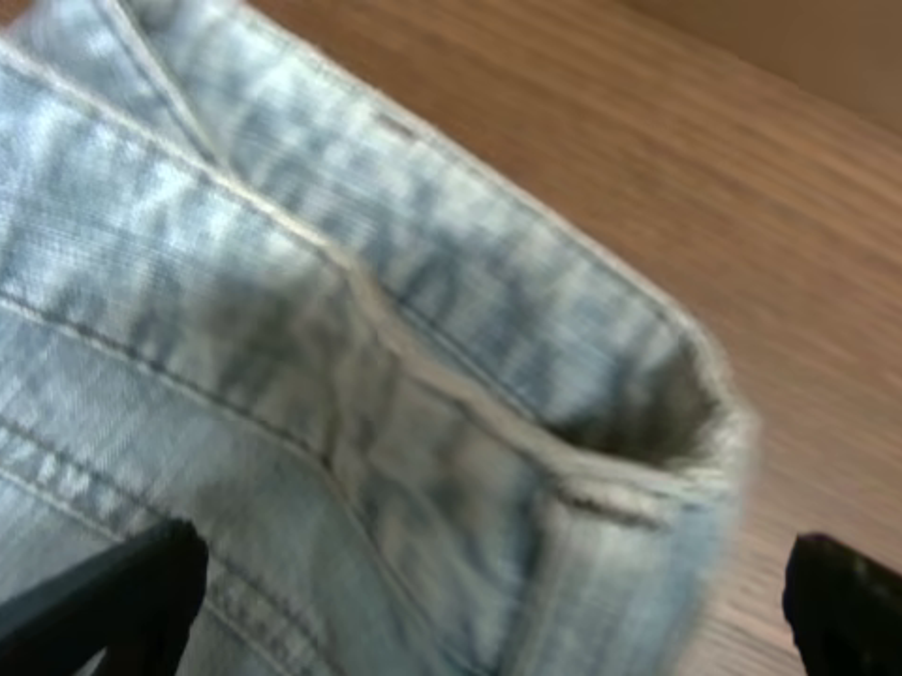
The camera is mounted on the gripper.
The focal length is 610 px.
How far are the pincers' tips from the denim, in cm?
10.8 centimeters.
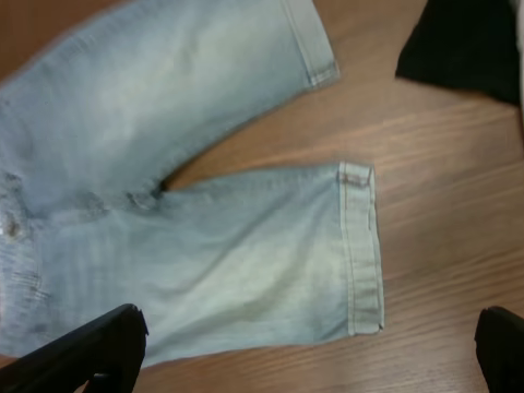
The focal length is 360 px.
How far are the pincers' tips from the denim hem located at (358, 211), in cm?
30.0 centimeters.
